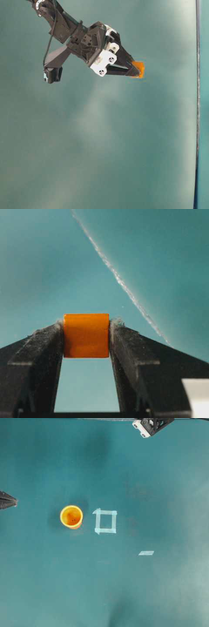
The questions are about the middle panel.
the small orange block at (x=86, y=335) physical width (centimeters) = 2.2
the small orange block at (x=86, y=335) depth (centimeters) = 14.2
